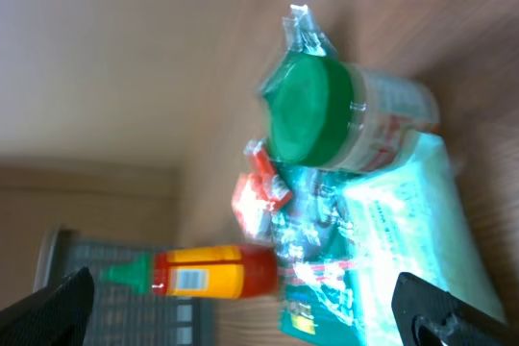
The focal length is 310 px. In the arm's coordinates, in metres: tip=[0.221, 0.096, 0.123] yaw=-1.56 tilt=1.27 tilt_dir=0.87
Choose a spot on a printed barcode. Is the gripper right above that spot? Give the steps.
Printed barcode: at (191, 280)
Spot straight below the gripper: (512, 275)
Offset right in the image ≈ -0.236 m
Offset up in the image ≈ -0.018 m
Image right, in the arm's axes = (cos(yaw), sin(yaw)) = (cos(-1.56), sin(-1.56)) = (0.011, -1.000)
Image up, in the arm's axes = (-sin(yaw), cos(yaw)) = (1.000, 0.011)
Move = offset right × image right + offset up × image up = -0.236 × (0.011, -1.000) + (-0.018) × (1.000, 0.011) = (-0.021, 0.236) m
New position = tip + move = (0.221, 0.096) + (-0.021, 0.236) = (0.200, 0.332) m
Distance to move = √((-0.021)² + 0.236²) = 0.237 m
Lined up (within 0.02 m)? 0.237 ≥ 0.02, so no
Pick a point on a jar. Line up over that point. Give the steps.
Jar: at (347, 109)
Spot straight below the gripper: (512, 275)
Offset right in the image ≈ -0.026 m
Offset up in the image ≈ 0.082 m
Image right, in the arm's axes = (cos(yaw), sin(yaw)) = (cos(-1.56), sin(-1.56)) = (0.011, -1.000)
Image up, in the arm's axes = (-sin(yaw), cos(yaw)) = (1.000, 0.011)
Move = offset right × image right + offset up × image up = -0.026 × (0.011, -1.000) + 0.082 × (1.000, 0.011) = (0.082, 0.027) m
New position = tip + move = (0.221, 0.096) + (0.082, 0.027) = (0.303, 0.123) m
Distance to move = √(0.082² + 0.027²) = 0.086 m
Lined up already (within 0.02 m)? 0.086 ≥ 0.02, so no
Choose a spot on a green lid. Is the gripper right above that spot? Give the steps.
Green lid: at (308, 104)
Spot straight below the gripper: (512, 275)
Offset right in the image ≈ -0.042 m
Offset up in the image ≈ 0.090 m
Image right, in the arm's axes = (cos(yaw), sin(yaw)) = (cos(-1.56), sin(-1.56)) = (0.011, -1.000)
Image up, in the arm's axes = (-sin(yaw), cos(yaw)) = (1.000, 0.011)
Move = offset right × image right + offset up × image up = -0.042 × (0.011, -1.000) + 0.090 × (1.000, 0.011) = (0.090, 0.043) m
New position = tip + move = (0.221, 0.096) + (0.090, 0.043) = (0.311, 0.139) m
Distance to move = √(0.090² + 0.043²) = 0.100 m
Lined up (within 0.02 m)? 0.100 ≥ 0.02, so no
